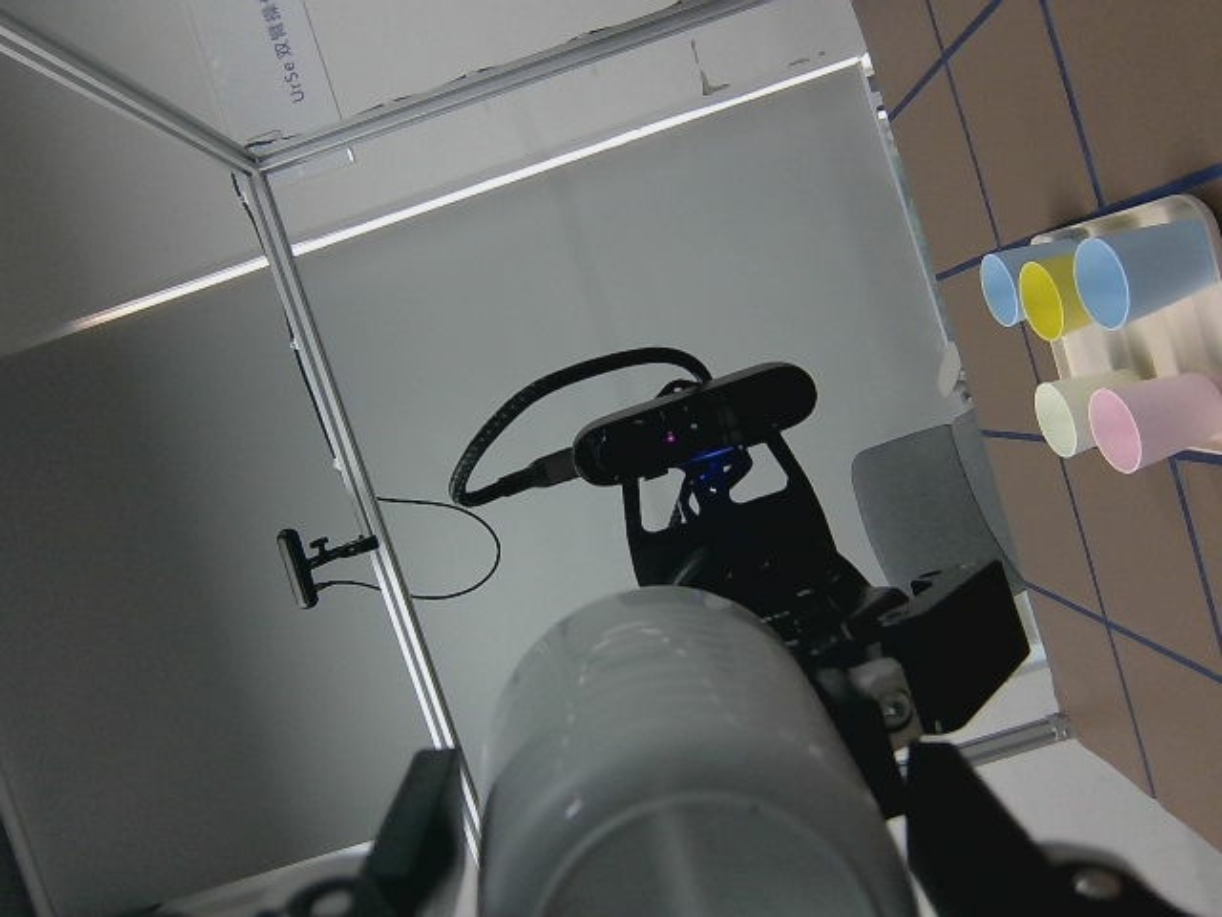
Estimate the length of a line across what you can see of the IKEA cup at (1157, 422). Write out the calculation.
True size: about 6.4 cm
Edges: (1150, 381), (1164, 456)
Size in pixels = sqrt((1164 - 1150)^2 + (456 - 381)^2) = 76 px
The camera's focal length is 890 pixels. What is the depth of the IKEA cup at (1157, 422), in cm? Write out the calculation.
Distance = focal length * true size / size in pixels = 890 * 6.4 / 76 = 74.9 cm
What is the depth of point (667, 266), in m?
2.477
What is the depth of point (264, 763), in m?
2.616
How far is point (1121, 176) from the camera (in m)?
0.786
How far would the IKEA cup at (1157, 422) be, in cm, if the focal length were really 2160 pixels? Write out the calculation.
Distance = focal length * true size / size in pixels = 2160 * 6.4 / 76 = 181.9 cm
